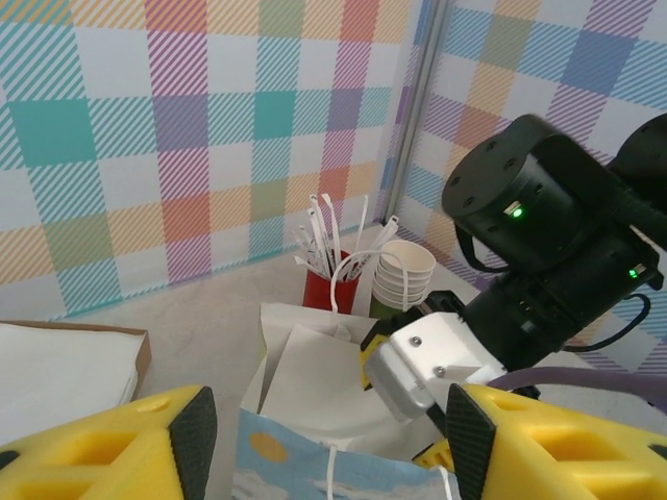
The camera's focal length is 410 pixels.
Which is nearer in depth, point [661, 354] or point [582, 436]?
Point [582, 436]
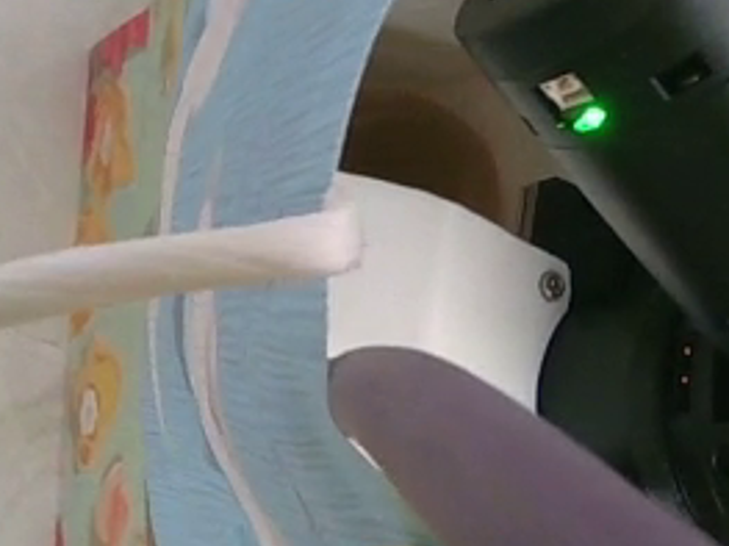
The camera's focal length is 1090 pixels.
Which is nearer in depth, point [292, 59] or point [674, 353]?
Point [292, 59]
